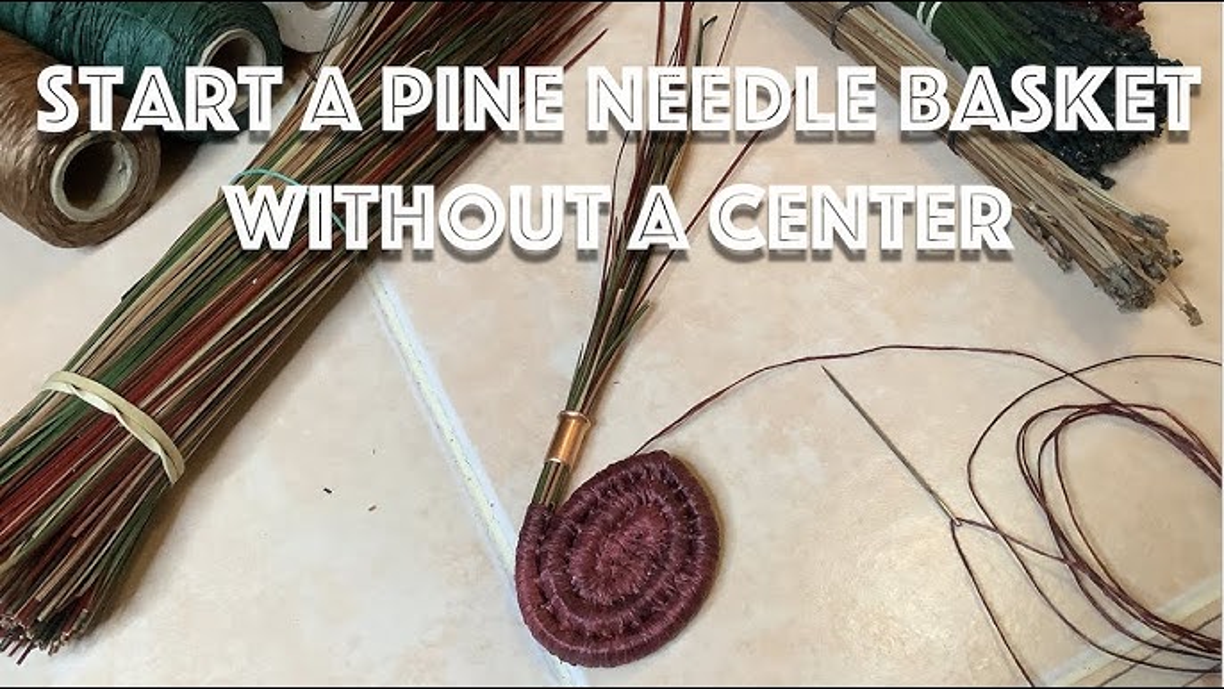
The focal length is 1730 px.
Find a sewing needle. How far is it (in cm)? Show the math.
Pixel: (893, 448)
Opposite edges: (821, 366), (957, 523)
Apparent size = sqrt((957 - 821)^2 + (523 - 366)^2) = 208 px
Real size: about 4.9 cm
Distance from the camera = focal length * real size / apparent size = 1730 * 4.9 / 208 = 40.8 cm
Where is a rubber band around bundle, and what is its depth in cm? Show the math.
Pixel: (122, 416)
Opposite edges: (57, 372), (184, 463)
Apparent size = sqrt((184 - 57)^2 + (463 - 372)^2) = 156 px
Real size: about 3.7 cm
Distance from the camera = focal length * real size / apparent size = 1730 * 3.7 / 156 = 41.0 cm
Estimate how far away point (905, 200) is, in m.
0.454
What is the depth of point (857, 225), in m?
0.451
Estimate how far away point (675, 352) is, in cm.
43.2
